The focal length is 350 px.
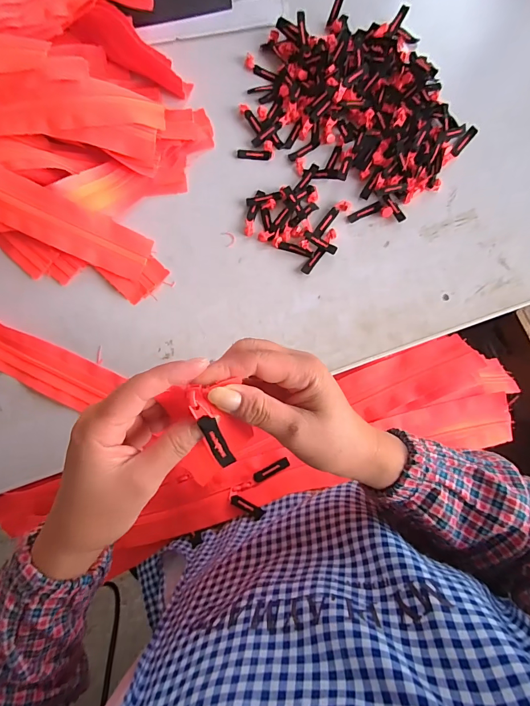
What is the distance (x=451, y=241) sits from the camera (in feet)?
1.502

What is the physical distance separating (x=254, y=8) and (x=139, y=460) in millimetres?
663

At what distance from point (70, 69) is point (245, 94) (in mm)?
222

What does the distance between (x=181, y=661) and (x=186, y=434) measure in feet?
0.476

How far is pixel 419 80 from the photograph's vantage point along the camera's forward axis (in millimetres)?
491

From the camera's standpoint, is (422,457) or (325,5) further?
(325,5)

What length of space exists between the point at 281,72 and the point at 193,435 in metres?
0.527

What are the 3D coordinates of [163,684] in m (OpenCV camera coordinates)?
(-0.063, 0.206, 0.216)

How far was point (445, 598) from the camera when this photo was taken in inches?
8.14

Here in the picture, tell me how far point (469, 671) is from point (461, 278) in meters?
0.404

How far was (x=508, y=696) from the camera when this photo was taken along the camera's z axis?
0.158 meters

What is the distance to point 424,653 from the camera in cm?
18.8

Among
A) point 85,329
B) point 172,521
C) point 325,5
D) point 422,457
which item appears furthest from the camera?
point 325,5

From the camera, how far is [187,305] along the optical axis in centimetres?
45.6

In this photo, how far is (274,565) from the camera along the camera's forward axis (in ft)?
0.918

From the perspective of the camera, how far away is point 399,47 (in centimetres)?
49.4

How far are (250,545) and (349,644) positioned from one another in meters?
0.131

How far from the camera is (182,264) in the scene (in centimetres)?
46.7

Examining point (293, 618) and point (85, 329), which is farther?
point (85, 329)

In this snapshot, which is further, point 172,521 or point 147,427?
point 172,521

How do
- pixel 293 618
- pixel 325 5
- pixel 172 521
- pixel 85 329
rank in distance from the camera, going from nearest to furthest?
pixel 293 618 < pixel 172 521 < pixel 85 329 < pixel 325 5

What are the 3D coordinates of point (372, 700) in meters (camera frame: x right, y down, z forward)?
(0.054, 0.174, 0.174)

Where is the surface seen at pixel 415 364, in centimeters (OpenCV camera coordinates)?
(18.9, 1.5, 44.4)
